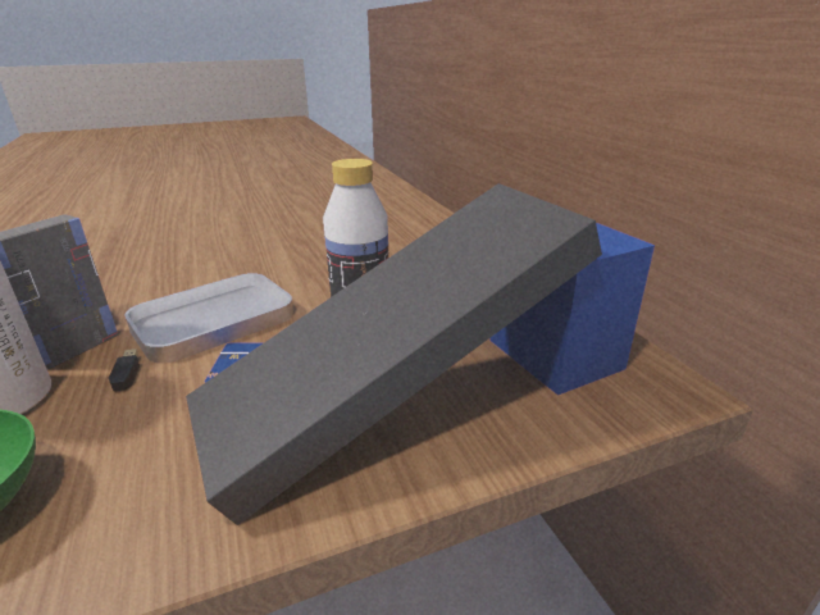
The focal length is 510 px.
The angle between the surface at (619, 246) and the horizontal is 1°.
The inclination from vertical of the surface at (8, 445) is 38°.
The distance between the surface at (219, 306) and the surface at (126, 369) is 11.4 cm.
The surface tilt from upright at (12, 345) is 0°.
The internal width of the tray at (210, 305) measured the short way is 8.2 cm.
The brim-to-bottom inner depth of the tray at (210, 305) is 1.2 cm.
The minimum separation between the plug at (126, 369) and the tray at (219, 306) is 0.5 cm.
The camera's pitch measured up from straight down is 62°.
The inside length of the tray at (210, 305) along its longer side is 12.0 cm.
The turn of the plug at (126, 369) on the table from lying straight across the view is 76°.
